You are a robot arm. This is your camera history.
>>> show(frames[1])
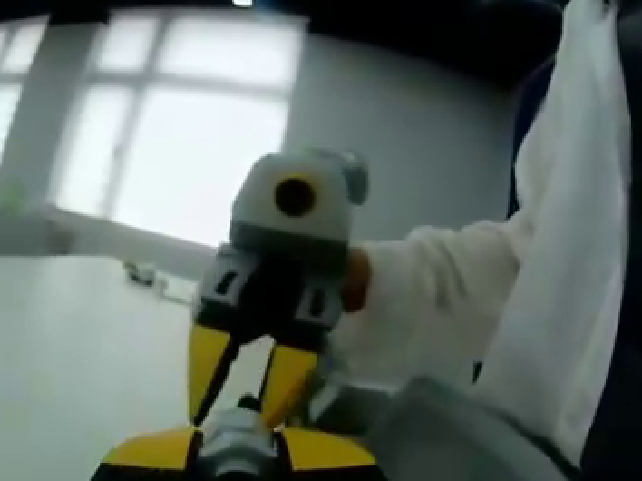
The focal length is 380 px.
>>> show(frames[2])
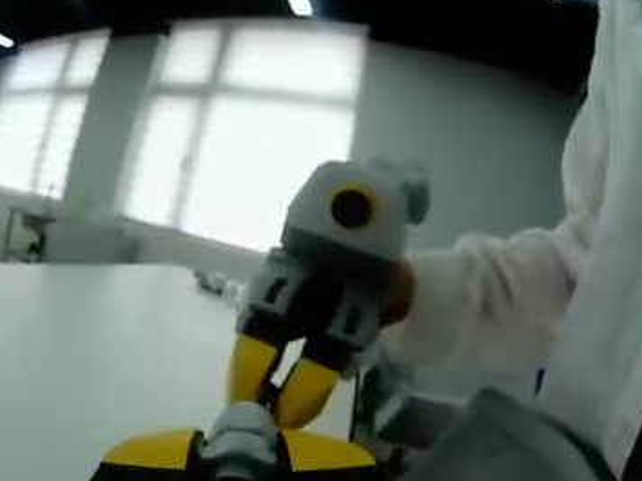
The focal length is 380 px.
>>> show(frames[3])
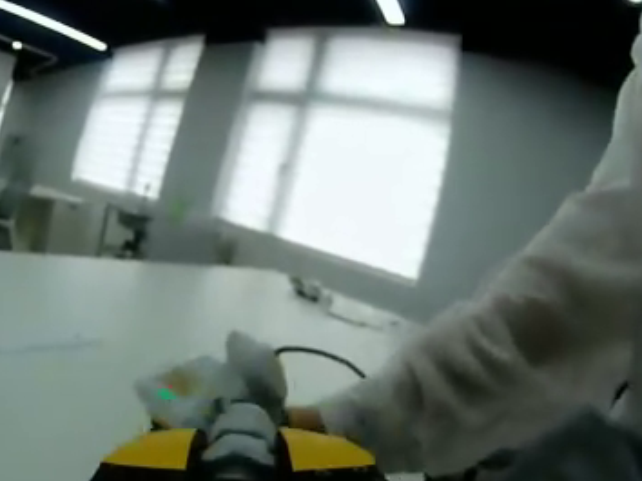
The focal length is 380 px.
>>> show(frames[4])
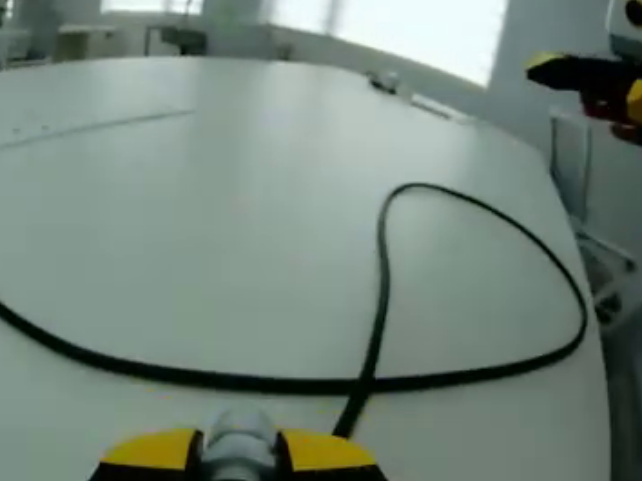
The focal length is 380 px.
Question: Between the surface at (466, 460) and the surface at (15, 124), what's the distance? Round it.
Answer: ~54 centimeters

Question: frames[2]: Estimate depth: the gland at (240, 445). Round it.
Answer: Maybe 9 centimeters.

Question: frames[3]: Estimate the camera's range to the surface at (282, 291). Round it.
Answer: That's 170 centimeters.

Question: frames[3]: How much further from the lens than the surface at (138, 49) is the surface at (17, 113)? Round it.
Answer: Looks like 89 centimeters.

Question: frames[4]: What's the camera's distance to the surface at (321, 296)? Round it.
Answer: I'd estimate 22 centimeters.

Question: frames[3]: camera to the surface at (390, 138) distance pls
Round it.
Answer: Somewhere near 258 centimeters.

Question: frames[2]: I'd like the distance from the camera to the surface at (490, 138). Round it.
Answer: Approximately 236 centimeters.

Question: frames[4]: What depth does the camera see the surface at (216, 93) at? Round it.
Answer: 67 centimeters or so.

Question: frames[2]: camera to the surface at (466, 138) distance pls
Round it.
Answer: It's about 238 centimeters away.

